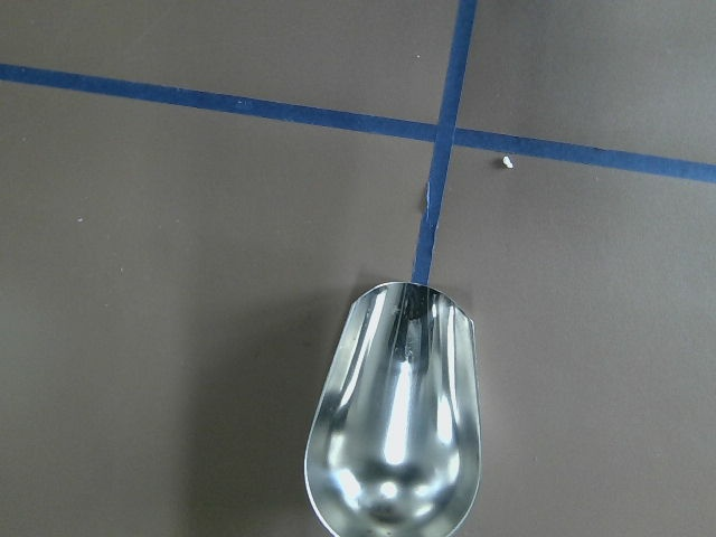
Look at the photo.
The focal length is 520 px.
(1) Estimate the camera's range to the spot at pixel (338, 454). Use centimeters. Roughly is fine. Answer in JSON.
Solution: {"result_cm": 30}
(2) Camera distance of the spot at pixel (53, 516), in centimeters? Roughly is fine. Answer in JSON.
Solution: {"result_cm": 35}
(3) Give me the range from the camera to the spot at pixel (431, 178). Use centimeters. Roughly is fine. Answer in JSON.
Solution: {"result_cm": 31}
(4) Calculate the distance from the spot at pixel (431, 178) to the spot at pixel (600, 137). Use centimeters. Roughly is fine. Answer in JSON.
Solution: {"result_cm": 10}
(5) Tell me the distance from the camera to the spot at pixel (600, 137). Use centimeters. Roughly is fine. Answer in JSON.
Solution: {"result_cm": 30}
(6) How far does the camera sit from the spot at pixel (119, 52), in centimeters? Roughly is fine. Answer in JSON.
Solution: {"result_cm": 31}
(7) What's the distance from my viewpoint to the spot at pixel (114, 177), in centimeters? Roughly is fine. Answer in JSON.
Solution: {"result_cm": 32}
(8) Need depth of the spot at pixel (562, 279) from the camera. Use centimeters. Roughly is fine. Answer in JSON.
Solution: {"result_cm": 31}
